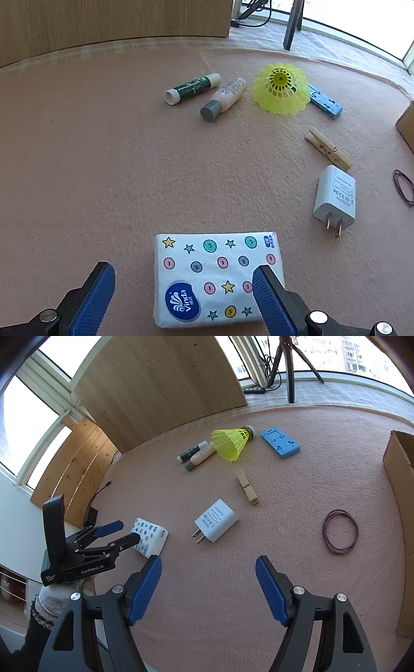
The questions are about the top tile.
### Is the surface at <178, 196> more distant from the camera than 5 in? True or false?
True.

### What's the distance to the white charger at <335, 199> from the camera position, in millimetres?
180 mm.

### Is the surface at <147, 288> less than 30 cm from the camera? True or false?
True.

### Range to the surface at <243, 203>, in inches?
7.4 in.

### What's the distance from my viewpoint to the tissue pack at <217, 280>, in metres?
0.121 m.

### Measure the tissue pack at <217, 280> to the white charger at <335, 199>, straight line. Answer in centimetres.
12.1 cm.

